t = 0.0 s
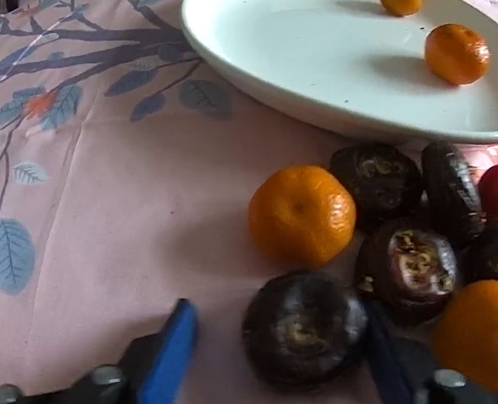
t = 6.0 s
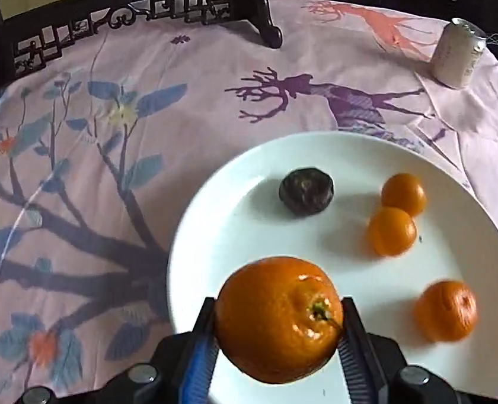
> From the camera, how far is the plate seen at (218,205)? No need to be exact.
26 cm
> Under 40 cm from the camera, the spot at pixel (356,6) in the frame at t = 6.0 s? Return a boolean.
False
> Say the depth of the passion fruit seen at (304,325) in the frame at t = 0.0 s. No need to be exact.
10 cm
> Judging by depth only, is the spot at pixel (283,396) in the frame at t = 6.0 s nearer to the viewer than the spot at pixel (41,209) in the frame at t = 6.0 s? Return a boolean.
True
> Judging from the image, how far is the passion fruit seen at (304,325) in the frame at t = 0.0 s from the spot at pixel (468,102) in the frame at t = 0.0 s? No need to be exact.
18 cm
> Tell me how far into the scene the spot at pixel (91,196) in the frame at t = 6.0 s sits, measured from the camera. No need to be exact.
29 cm
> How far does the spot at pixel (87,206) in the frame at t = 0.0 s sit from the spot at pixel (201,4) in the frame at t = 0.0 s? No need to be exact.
15 cm
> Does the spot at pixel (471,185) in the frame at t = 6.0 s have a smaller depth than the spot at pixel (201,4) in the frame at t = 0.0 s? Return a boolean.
False
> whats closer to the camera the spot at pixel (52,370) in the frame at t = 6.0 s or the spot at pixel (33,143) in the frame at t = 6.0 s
The spot at pixel (52,370) in the frame at t = 6.0 s
